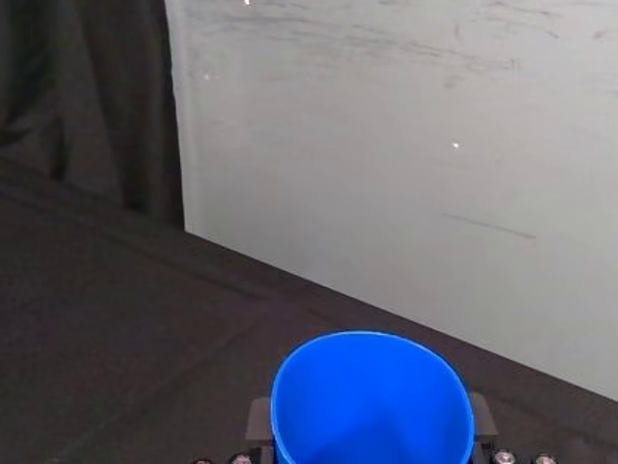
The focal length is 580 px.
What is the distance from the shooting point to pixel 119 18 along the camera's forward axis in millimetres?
815

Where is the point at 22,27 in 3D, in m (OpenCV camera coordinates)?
(-0.377, -0.270, 0.773)

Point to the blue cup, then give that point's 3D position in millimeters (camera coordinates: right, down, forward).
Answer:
[369, 444], at (21, 72, 192)

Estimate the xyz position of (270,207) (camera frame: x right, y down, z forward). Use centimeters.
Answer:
(-5.8, -3.8, 88.1)

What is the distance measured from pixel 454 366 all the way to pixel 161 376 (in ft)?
0.620

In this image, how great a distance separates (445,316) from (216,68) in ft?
1.580

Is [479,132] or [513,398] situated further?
[479,132]

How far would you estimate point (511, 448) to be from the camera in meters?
0.313

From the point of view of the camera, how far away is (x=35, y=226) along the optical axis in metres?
0.562

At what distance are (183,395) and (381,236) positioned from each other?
1.534ft

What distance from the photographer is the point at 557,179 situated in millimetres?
609

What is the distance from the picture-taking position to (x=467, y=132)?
65.1 centimetres

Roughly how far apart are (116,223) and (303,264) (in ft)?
1.193

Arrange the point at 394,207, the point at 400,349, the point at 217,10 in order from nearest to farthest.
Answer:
the point at 400,349 → the point at 394,207 → the point at 217,10

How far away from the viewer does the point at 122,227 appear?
56.0cm

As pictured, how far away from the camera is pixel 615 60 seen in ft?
1.764

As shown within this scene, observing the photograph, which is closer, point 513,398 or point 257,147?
point 513,398

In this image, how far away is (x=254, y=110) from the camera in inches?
32.75
